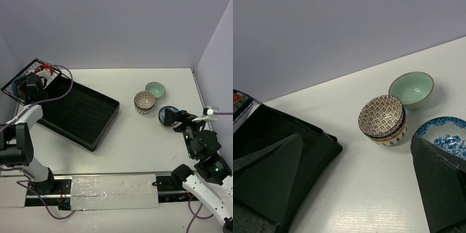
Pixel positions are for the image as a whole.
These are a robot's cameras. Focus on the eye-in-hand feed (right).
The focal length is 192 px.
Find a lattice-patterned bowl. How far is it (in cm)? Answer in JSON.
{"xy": [381, 116], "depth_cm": 47.2}
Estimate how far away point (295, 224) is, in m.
0.48
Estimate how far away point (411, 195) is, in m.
0.40
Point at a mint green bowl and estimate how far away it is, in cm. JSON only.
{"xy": [411, 89], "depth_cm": 54.0}
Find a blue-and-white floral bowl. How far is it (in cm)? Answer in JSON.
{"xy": [446, 137], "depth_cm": 40.3}
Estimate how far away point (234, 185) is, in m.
0.07
